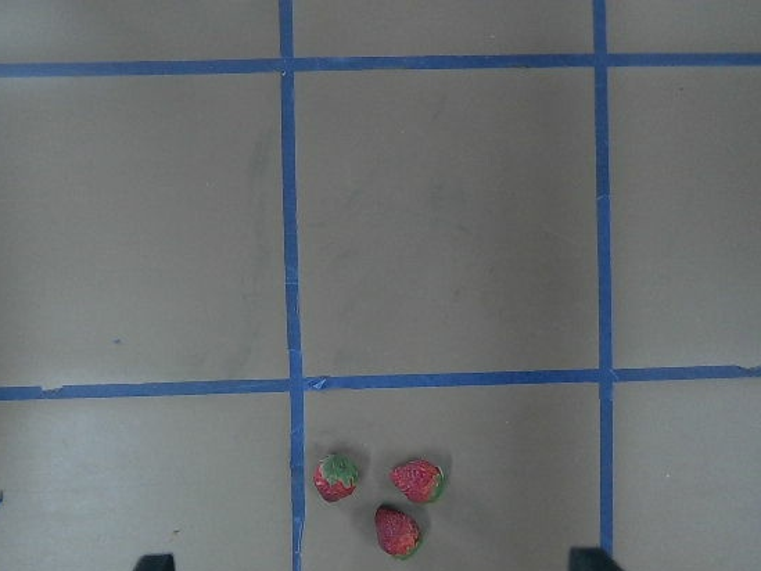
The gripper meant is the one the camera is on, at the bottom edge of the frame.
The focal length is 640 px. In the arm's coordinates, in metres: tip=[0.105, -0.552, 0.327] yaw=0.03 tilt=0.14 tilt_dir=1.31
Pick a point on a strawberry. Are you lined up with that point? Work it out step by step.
Strawberry: at (417, 478)
Going straight down, the gripper lands at: (324, 422)
Error right in the image ≈ 0.065 m
Error up in the image ≈ -0.040 m
Image right, in the arm's axes = (cos(yaw), sin(yaw)) = (cos(0.03), sin(0.03)) = (1.000, 0.030)
Image up, in the arm's axes = (-sin(yaw), cos(yaw)) = (-0.030, 1.000)
Move = error right × image right + error up × image up = 0.065 × (1.000, 0.030) + (-0.040) × (-0.030, 1.000) = (0.066, -0.038) m
Goal = tip + move = (0.105, -0.552) + (0.066, -0.038) = (0.171, -0.590) m
Distance to move = √(0.066² + (-0.038)²) = 0.076 m
Lined up (within 0.02 m)? 0.076 ≥ 0.02, so no
